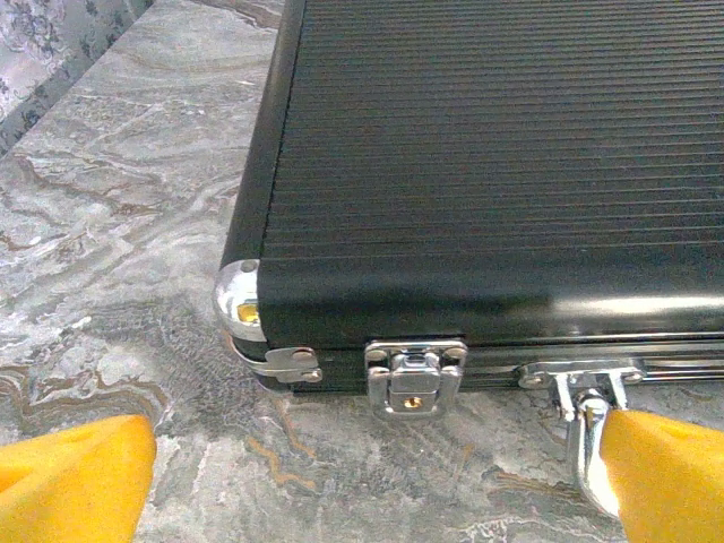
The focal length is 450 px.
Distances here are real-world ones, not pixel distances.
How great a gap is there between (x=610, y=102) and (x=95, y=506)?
0.571 ft

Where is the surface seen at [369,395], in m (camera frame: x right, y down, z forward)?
(0.001, 0.035, 0.127)

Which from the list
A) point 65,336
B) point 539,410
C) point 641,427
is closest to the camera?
point 641,427

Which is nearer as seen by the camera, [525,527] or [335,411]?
[525,527]

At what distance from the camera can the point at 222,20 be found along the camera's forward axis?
353 mm

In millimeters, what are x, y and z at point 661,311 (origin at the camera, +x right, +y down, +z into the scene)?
(72, 10, 107)

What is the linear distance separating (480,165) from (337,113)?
53 millimetres

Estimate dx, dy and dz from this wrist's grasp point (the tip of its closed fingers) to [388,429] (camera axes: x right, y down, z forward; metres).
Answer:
(0.006, 0.018, 0.058)

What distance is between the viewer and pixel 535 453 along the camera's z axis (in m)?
0.143

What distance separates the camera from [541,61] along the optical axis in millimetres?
163

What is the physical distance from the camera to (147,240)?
0.688ft

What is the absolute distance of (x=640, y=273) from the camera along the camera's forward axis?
10.5 cm

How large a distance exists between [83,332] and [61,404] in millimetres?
31

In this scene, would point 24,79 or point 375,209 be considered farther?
point 24,79

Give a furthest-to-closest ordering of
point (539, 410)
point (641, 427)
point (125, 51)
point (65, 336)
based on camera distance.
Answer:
1. point (125, 51)
2. point (65, 336)
3. point (539, 410)
4. point (641, 427)

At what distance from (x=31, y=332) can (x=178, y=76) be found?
0.653 feet

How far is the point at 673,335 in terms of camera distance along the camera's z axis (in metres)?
0.113

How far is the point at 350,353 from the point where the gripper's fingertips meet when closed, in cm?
3.1

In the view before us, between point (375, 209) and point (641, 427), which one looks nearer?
point (641, 427)

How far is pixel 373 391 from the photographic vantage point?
126mm

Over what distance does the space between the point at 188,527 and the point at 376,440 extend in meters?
0.064

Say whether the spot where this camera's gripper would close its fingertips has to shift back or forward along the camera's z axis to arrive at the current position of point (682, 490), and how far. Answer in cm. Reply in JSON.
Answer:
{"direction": "back", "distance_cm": 2.3}

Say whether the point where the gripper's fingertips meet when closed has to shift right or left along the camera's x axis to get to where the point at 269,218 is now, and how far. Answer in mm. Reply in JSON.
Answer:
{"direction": "left", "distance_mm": 28}

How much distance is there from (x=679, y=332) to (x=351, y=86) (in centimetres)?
12.8

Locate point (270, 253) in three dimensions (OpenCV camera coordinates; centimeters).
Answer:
(-2.5, -0.5, 11.5)

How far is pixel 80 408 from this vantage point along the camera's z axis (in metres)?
0.161

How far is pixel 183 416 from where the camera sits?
0.157 metres
